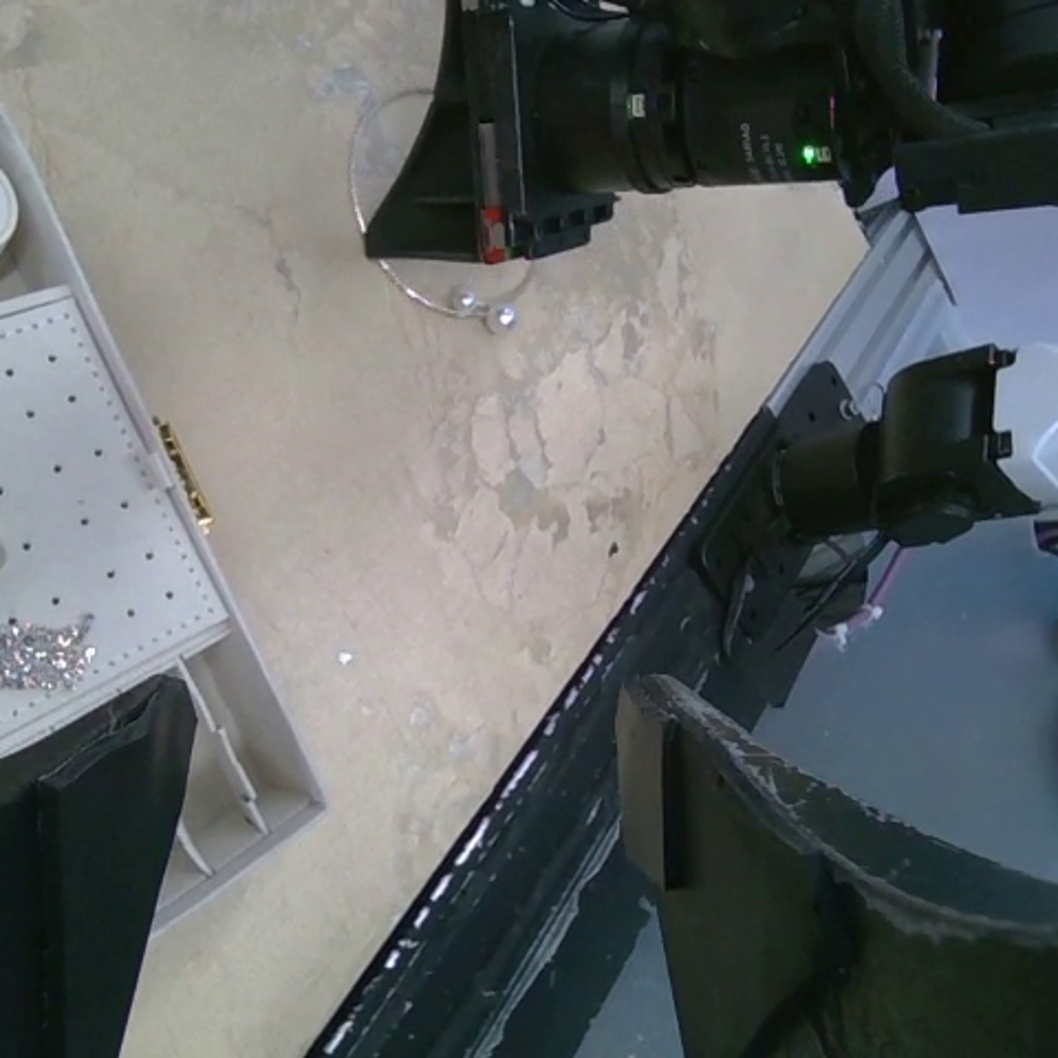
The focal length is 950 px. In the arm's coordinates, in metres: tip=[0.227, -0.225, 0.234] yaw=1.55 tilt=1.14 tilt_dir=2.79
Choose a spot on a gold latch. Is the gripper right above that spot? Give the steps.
Gold latch: pixel (168, 439)
Where the gripper would land: (62, 717)
Offset right in the image ~ 0.008 m
Offset up in the image ~ 0.084 m
Image right, in the arm's axes = (cos(yaw), sin(yaw)) = (cos(1.55), sin(1.55)) = (0.021, 1.000)
Image up, in the arm's axes = (-sin(yaw), cos(yaw)) = (-1.000, 0.021)
Move = offset right * image right + offset up * image up = 0.008 * (0.021, 1.000) + 0.084 * (-1.000, 0.021) = (-0.084, 0.010) m
New position = tip + move = (0.227, -0.225) + (-0.084, 0.010) = (0.143, -0.215) m
Distance to move = sqrt((-0.084)**2 + 0.010**2) = 0.085 m
Lined up (within 0.02 m)? 0.085 >= 0.02, so no
